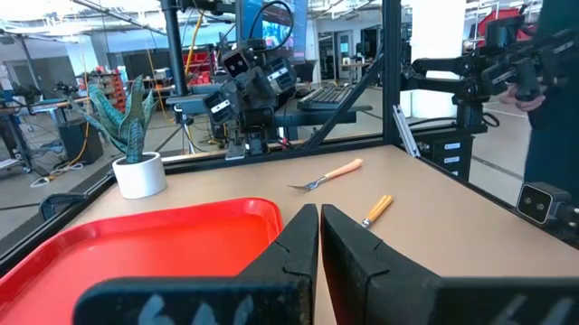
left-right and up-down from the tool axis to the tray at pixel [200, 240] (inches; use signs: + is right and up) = (-6, -8)
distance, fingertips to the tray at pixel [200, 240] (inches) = 16
